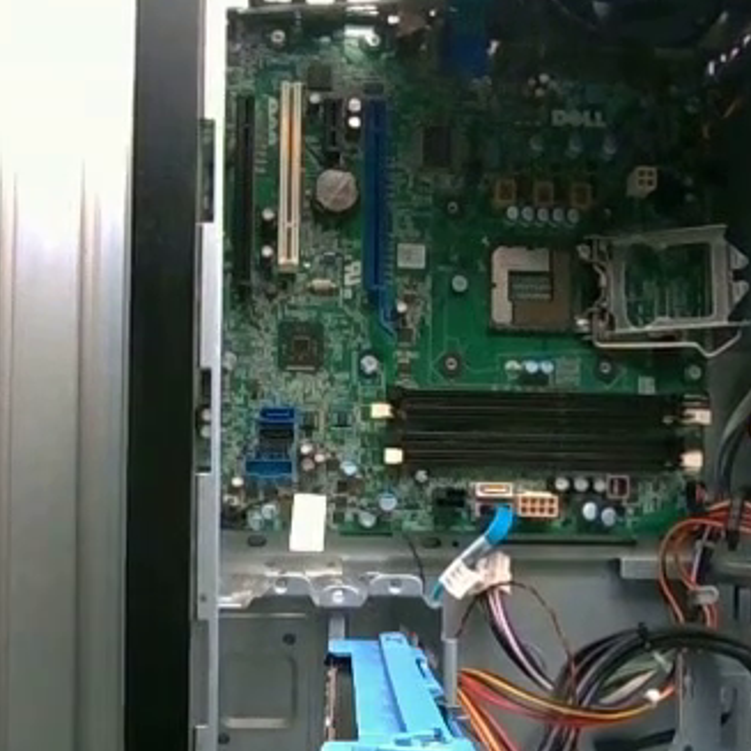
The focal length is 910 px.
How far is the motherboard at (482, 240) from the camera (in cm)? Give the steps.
Real size ≈ 22.8 cm
Edge pixels: (477, 525), (487, 45)
Size in pixels = sqrt((487 - 477)^2 + (525 - 45)^2) = 480 px
Distance = focal length * real size / size in pixels = 910 * 22.8 / 480 = 43.2 cm
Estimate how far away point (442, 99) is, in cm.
43.2
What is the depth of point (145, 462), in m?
0.27
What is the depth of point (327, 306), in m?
0.43
